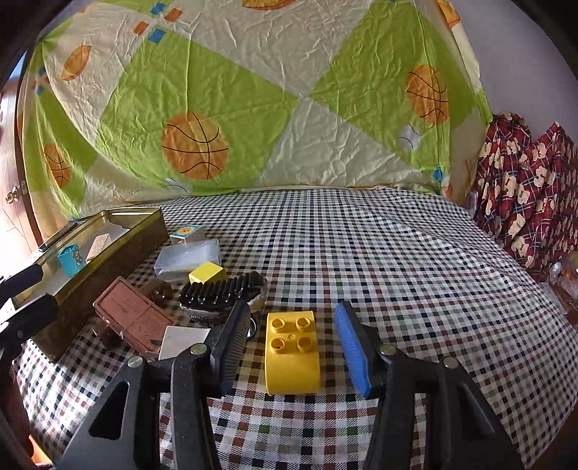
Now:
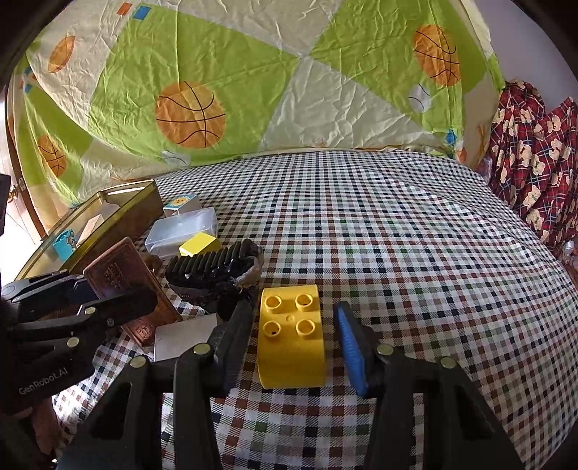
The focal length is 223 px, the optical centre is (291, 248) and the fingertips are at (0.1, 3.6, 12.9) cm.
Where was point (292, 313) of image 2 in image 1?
[293, 332]
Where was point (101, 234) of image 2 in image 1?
[109, 254]
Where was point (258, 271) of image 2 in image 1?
[263, 299]
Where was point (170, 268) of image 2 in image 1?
[184, 292]
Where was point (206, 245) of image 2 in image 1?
[214, 274]
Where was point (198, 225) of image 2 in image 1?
[204, 255]
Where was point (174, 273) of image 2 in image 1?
[188, 297]
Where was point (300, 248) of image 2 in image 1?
[296, 280]
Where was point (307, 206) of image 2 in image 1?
[302, 242]
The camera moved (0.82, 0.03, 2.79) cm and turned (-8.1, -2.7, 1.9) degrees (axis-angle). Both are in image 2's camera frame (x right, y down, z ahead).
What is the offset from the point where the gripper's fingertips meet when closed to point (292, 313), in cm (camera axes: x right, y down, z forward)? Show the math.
Match in image 1: (293, 332)
Lens distortion: too large to triangulate
Depth by eye ≈ 10.5 cm
Right of the camera = (x - centre x) · depth / focal length = (292 - 291) · 10.5 / 223 = 0.0 cm
Down from the camera = (y - centre y) · depth / focal length = (313 - 248) · 10.5 / 223 = 3.1 cm
Offset = (right, down, depth) - fingertips = (0.0, 3.1, 10.5) - (0.1, 3.6, 12.9) = (-0.1, -0.5, -2.4) cm
If I closed now, would that point be between the fingertips? maybe
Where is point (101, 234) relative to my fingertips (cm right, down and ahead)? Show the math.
Match in image 1: (109, 254)
Lens distortion: too large to triangulate
Depth by eye ≈ 18.7 cm
Right of the camera ≈ -22.1 cm
Down from the camera ≈ -1.7 cm
Offset = (right, down, depth) - fingertips = (-22.1, -1.7, 18.7) - (0.1, 3.6, 12.9) = (-22.2, -5.3, 5.8) cm
If I closed now, would that point be between the fingertips? no
